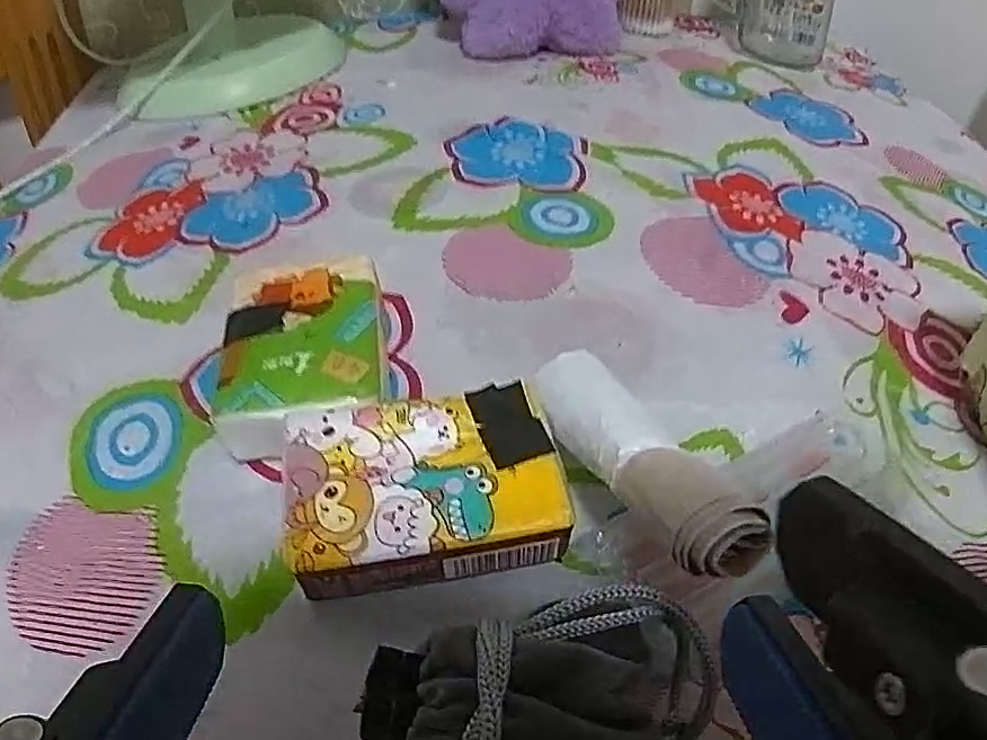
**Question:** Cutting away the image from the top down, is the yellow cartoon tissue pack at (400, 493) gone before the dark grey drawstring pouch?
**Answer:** yes

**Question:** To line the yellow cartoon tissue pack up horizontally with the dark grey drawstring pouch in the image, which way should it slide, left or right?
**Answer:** right

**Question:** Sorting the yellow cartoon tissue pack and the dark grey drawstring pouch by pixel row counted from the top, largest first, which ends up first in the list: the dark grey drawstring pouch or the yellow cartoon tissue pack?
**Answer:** the dark grey drawstring pouch

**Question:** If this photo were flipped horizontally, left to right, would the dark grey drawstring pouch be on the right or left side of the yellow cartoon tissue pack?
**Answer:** left

